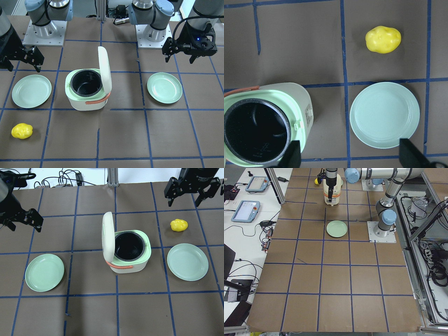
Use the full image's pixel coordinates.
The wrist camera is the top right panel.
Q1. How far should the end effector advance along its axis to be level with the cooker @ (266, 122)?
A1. 266 mm

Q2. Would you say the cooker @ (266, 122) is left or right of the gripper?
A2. left

